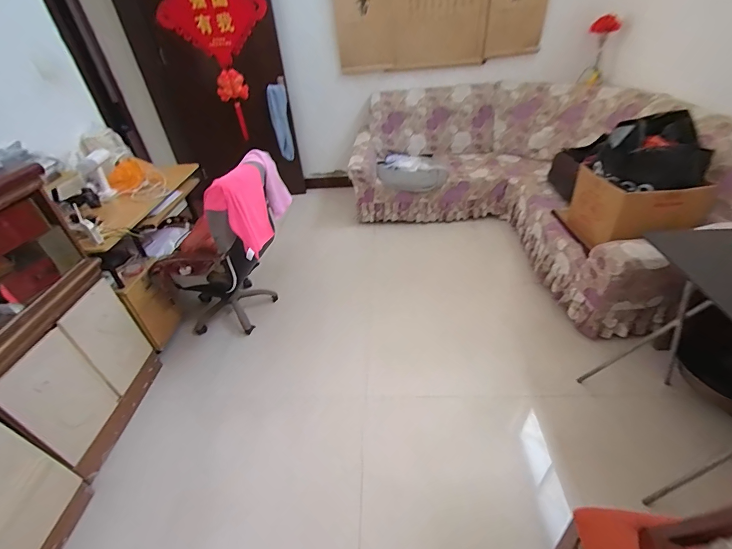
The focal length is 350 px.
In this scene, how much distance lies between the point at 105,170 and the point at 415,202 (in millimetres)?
1876

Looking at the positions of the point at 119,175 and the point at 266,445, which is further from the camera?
the point at 119,175

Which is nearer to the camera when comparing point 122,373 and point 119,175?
point 122,373

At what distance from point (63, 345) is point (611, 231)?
2.302m

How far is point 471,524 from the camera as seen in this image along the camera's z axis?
119.4 centimetres

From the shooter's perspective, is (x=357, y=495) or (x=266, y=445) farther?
(x=266, y=445)

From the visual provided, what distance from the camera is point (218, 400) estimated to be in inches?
64.65

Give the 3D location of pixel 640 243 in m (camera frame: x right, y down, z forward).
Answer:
(1.169, -0.132, 1.488)

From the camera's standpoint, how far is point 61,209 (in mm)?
1447

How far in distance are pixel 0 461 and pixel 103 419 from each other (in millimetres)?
394

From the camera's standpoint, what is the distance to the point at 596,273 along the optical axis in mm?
1632

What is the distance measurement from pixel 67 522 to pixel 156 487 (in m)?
0.292

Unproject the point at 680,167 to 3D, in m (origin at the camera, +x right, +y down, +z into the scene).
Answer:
(1.297, -0.440, 1.439)

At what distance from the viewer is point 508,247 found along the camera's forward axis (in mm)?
2512

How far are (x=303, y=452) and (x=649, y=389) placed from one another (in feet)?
5.128

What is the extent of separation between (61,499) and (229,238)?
1.035 meters

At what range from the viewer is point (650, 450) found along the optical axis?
1.586 meters

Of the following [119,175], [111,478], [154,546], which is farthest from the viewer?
[119,175]

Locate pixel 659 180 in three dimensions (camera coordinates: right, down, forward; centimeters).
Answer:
(125.4, -40.1, 149.5)

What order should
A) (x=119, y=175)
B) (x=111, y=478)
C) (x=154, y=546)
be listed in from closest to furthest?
(x=154, y=546), (x=111, y=478), (x=119, y=175)

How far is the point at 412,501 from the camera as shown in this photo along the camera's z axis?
128.5 cm

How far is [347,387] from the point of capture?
5.323 ft

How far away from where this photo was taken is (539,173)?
8.488ft
